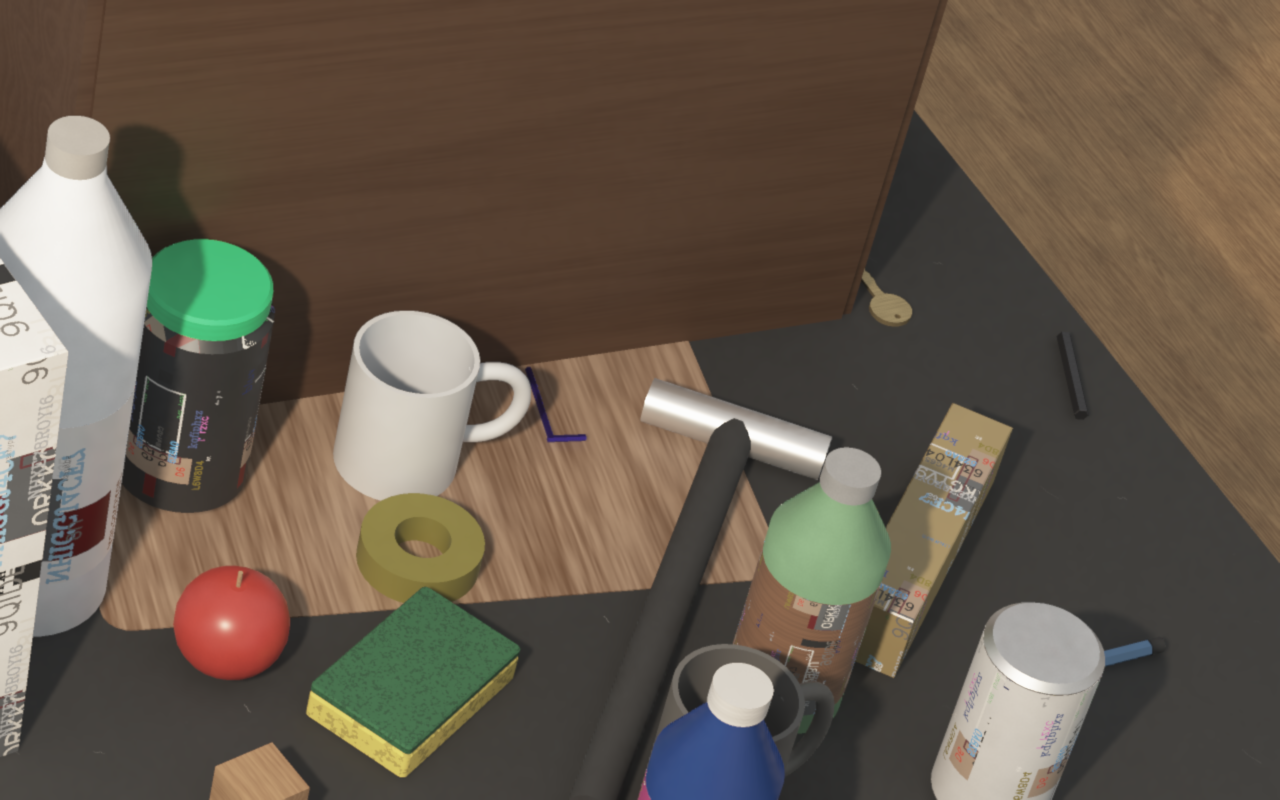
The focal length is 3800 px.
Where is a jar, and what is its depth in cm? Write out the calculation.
Location: (198, 376)
Edges: (182, 512), (219, 241)
Apparent span = √((219 − 182)² + (512 − 241)²) = 274 px
True span ≈ 15.6 cm
Depth = focal length × true span ÷ apparent span = 3800 × 15.6 ÷ 274 = 216.4 cm
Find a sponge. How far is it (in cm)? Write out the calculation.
Location: (413, 681)
Edges: (369, 633), (457, 728)
Apparent span = √((457 − 369)² + (728 − 633)²) = 129 px
True span ≈ 7.1 cm
Depth = focal length × true span ÷ apparent span = 3800 × 7.1 ÷ 129 = 209.1 cm
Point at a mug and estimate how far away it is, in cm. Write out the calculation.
Location: (415, 404)
Edges: (359, 490), (467, 335)
Apparent span = √((467 − 359)² + (490 − 335)²) = 189 px
True span ≈ 10.7 cm
Depth = focal length × true span ÷ apparent span = 3800 × 10.7 ÷ 189 = 215.1 cm
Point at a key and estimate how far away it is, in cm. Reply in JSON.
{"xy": [886, 305], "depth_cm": 236.2}
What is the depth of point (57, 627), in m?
2.03
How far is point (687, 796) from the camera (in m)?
1.85
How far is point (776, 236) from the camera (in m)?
2.27
